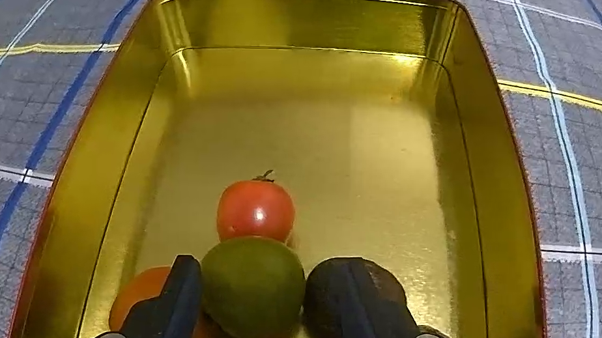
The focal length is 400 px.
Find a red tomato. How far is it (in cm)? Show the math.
Pixel: (253, 208)
Opposite edges: (218, 205), (294, 207)
Size in the image = √((294 - 218)² + (207 - 205)²) = 76 px
Real size ≈ 3.0 cm
Depth = focal length × real size / size in the image = 400 × 3.0 / 76 = 15.8 cm
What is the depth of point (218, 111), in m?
0.217
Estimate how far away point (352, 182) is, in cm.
18.7
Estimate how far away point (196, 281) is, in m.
0.103
